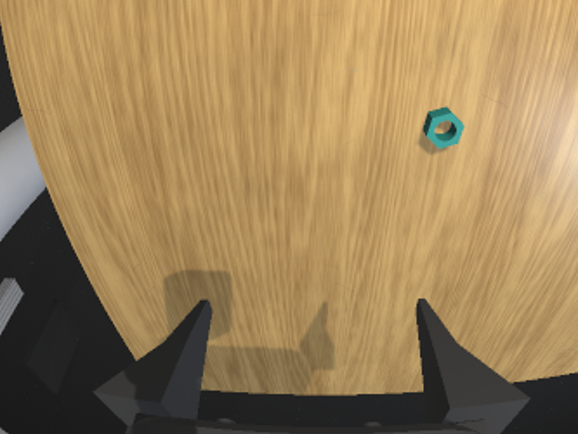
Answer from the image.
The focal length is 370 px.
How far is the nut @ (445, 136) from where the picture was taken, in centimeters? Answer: Roughly 19.3 centimetres.
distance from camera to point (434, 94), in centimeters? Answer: Roughly 18.4 centimetres.
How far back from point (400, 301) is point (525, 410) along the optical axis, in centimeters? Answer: Roughly 176.6 centimetres.
